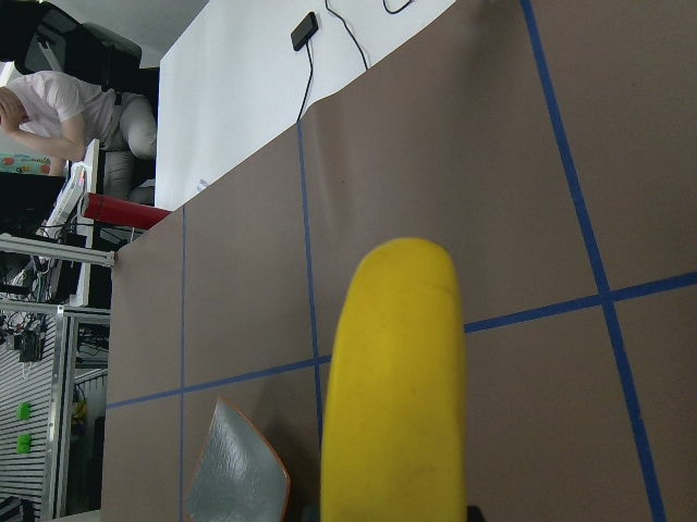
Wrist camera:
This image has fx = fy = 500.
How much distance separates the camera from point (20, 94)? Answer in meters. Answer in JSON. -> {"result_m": 2.12}
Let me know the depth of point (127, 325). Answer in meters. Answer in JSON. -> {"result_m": 1.24}
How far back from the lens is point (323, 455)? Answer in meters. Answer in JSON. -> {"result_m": 0.14}
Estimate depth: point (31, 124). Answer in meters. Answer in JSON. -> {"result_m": 2.18}
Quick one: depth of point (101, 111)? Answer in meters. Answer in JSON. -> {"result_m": 2.30}
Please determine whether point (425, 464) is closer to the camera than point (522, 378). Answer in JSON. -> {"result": true}
